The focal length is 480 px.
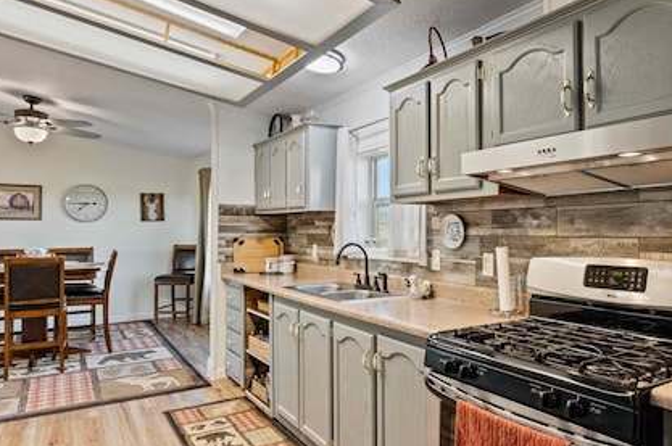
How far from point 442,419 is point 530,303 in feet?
2.12

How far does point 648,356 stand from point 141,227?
259 inches

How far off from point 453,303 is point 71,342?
189 inches

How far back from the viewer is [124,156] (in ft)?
22.0

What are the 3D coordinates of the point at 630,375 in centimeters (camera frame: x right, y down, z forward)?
(71, 37, 110)

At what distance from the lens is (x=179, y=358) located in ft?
15.7

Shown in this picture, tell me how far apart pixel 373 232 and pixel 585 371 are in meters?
2.39

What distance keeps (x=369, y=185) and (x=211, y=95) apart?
1518 millimetres

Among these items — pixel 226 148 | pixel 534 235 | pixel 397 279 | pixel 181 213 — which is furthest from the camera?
pixel 181 213

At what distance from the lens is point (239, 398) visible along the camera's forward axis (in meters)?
3.58

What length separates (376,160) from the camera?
139 inches

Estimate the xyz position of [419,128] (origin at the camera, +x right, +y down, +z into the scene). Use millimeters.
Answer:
(414, -463, 2316)

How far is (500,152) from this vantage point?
1.63 meters

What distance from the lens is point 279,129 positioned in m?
4.39

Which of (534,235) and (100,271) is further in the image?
(100,271)

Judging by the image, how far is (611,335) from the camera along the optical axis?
5.03 feet

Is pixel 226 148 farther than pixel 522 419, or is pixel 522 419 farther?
pixel 226 148

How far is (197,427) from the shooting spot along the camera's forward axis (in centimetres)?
308

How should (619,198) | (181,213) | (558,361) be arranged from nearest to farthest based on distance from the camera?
(558,361) < (619,198) < (181,213)

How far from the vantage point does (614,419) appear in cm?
104

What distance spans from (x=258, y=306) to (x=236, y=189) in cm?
132

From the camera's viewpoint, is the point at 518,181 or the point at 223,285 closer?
the point at 518,181

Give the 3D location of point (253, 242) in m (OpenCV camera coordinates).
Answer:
(-0.71, 0.17, 4.29)
